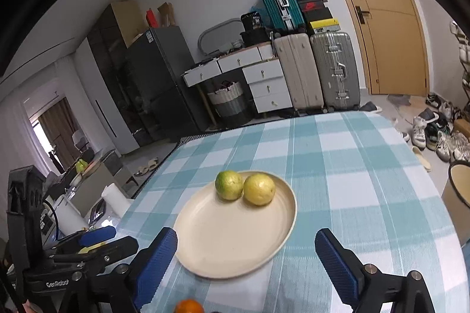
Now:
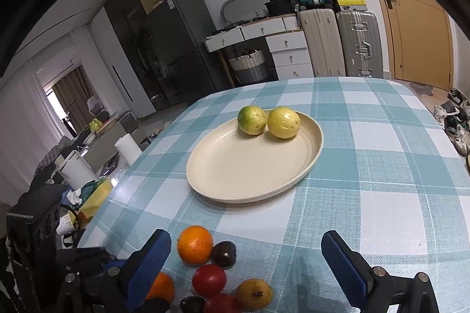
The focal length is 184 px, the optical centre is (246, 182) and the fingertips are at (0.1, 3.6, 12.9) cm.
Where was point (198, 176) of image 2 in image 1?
[183, 247]
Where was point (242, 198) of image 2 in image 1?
[224, 277]
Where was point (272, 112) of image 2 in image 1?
[247, 180]
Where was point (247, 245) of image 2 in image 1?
out of view
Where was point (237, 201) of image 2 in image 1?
[220, 277]
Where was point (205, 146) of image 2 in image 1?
[187, 212]
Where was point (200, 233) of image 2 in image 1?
[192, 307]
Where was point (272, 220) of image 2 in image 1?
[253, 291]
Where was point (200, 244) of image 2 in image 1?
out of view
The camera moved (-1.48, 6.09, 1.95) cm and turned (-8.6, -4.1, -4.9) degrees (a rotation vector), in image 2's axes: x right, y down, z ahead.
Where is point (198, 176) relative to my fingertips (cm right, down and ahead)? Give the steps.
In image 1: (183, 247)
Lens distortion: too large to triangulate
Depth by eye ≈ 26.2 cm
Right of the camera ≈ -7.0 cm
Down from the camera ≈ -0.8 cm
From the fingertips = (right, down, depth) - fingertips = (-7.0, -0.8, 26.2) - (0.1, 3.6, 12.9) = (-7.1, -4.4, 13.3) cm
Would closing now pinch that exact spot? no
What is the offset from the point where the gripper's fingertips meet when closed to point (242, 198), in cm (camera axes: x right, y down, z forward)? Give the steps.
In image 1: (224, 277)
Lens distortion: too large to triangulate
Depth by eye ≈ 18.9 cm
Right of the camera = (x - centre x) · depth / focal length = (242 - 246) · 18.9 / 184 = -0.4 cm
Down from the camera = (y - centre y) · depth / focal length = (198 - 182) · 18.9 / 184 = 1.6 cm
From the fingertips = (right, down, depth) - fingertips = (-0.4, 1.6, 18.9) - (0.1, 3.6, 12.9) = (-0.5, -2.0, 6.0) cm
Would closing now pinch that exact spot? no
